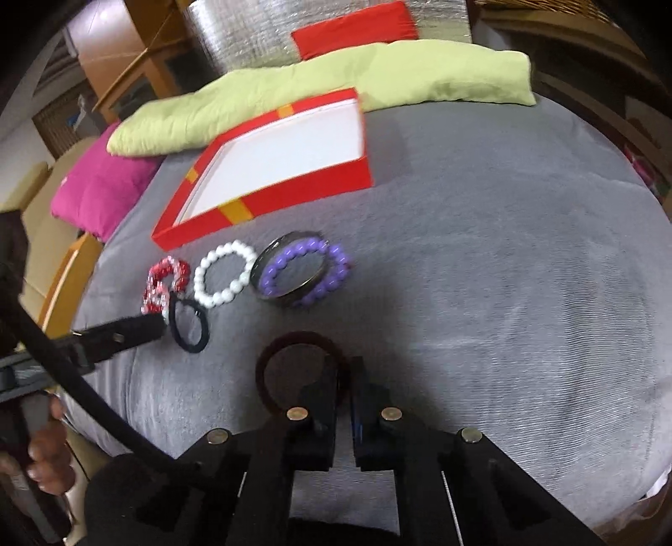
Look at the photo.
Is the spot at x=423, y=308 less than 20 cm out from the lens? Yes
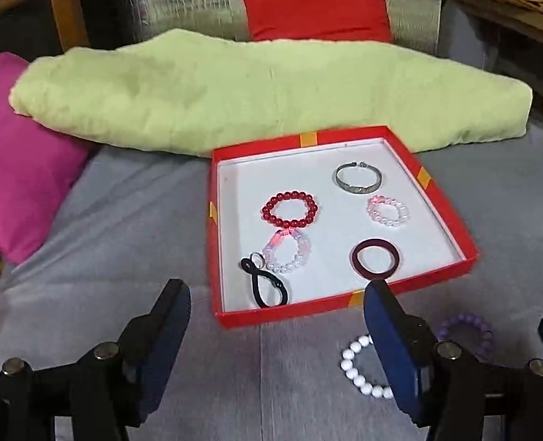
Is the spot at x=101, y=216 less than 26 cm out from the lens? No
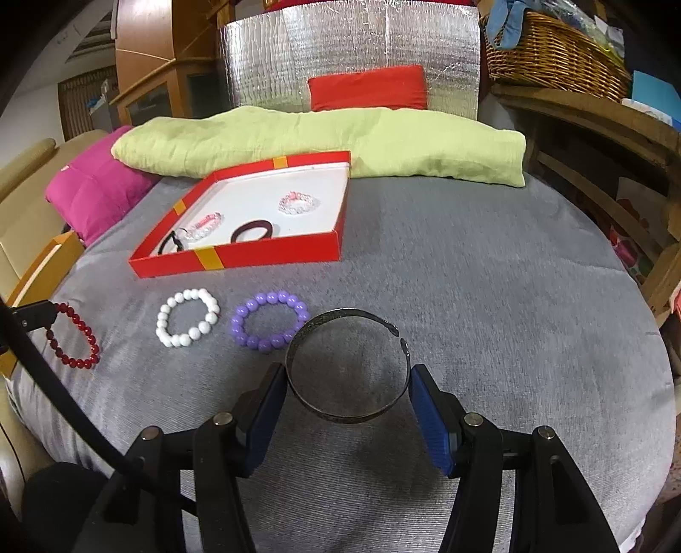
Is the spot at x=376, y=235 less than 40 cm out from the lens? Yes
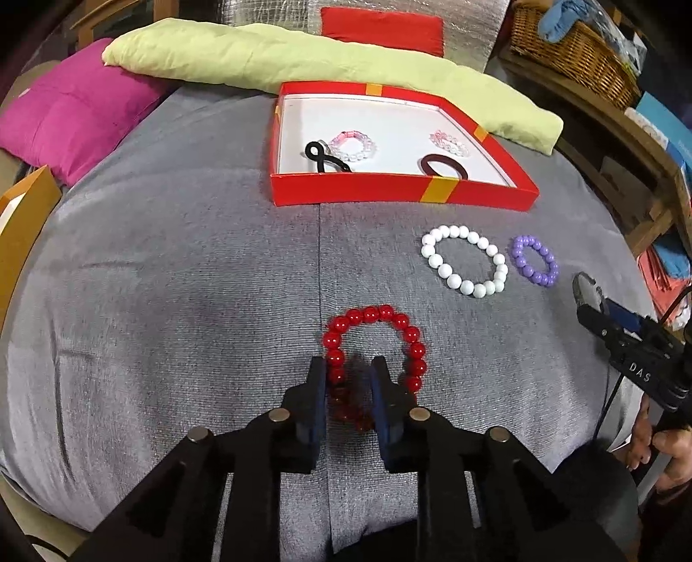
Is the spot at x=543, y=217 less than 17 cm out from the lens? No
